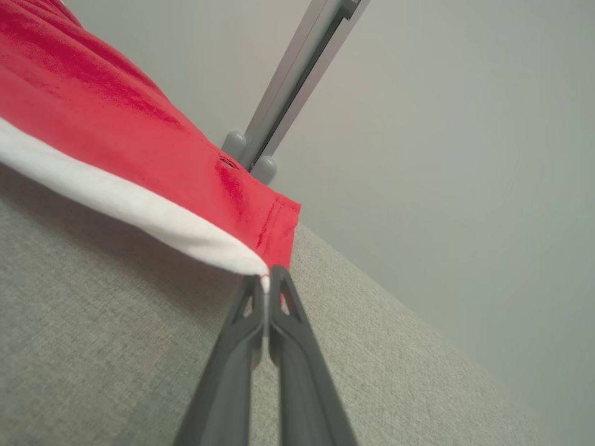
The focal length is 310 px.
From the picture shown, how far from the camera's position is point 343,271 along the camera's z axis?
0.784 ft

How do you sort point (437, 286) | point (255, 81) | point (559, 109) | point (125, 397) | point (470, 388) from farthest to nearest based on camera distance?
point (437, 286)
point (255, 81)
point (559, 109)
point (470, 388)
point (125, 397)

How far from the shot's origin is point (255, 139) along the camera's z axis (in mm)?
541

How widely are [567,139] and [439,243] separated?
7.92 inches

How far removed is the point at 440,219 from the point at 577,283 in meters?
0.212

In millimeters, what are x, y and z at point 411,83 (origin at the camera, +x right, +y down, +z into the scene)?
(148, -181, 434)

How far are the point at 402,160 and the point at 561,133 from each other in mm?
181

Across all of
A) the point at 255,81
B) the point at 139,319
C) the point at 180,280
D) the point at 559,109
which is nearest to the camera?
the point at 139,319

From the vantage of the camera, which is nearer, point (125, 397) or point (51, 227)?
point (125, 397)

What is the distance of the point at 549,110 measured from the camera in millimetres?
400

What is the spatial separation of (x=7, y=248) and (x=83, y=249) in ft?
0.086

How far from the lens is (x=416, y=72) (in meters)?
0.426

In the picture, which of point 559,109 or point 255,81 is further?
point 255,81

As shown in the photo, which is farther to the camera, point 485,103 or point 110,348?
point 485,103

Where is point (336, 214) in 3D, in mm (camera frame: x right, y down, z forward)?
(67, -15, 555)

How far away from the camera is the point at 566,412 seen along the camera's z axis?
0.577 meters

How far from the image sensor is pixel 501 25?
14.96 inches

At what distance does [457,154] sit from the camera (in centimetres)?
45.3

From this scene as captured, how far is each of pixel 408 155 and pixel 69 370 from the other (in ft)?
1.555

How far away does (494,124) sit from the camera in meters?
0.423

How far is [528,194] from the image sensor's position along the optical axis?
44.5cm

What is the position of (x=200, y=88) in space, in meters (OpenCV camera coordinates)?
(-0.169, -0.233, 0.533)

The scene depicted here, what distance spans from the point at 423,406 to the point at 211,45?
0.544m
